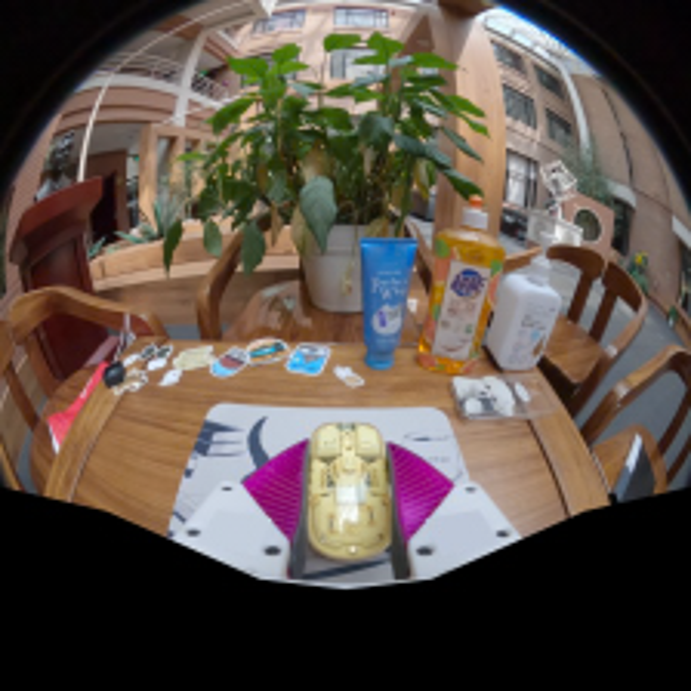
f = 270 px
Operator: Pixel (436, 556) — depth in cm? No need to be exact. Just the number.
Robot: 6
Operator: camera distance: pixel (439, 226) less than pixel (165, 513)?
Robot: No
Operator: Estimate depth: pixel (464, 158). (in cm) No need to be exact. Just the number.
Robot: 101
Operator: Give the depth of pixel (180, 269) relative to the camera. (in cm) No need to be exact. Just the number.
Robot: 140
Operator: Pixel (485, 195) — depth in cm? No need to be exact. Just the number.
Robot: 110
